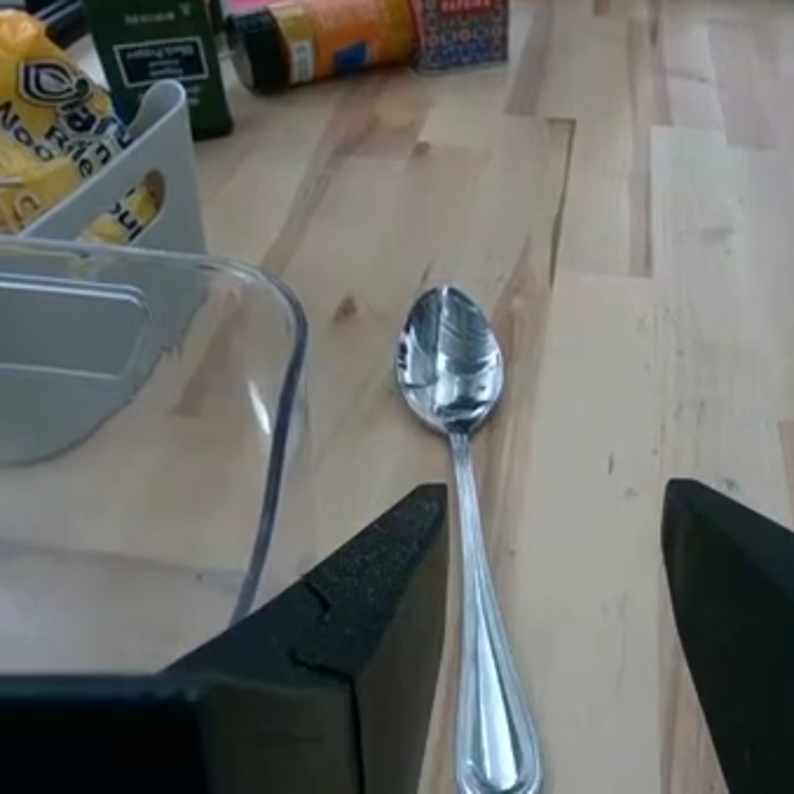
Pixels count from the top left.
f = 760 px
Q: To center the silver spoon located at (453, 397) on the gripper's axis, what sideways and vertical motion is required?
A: 23 mm to the left / 40 mm down
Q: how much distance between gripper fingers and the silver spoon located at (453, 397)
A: 156 mm
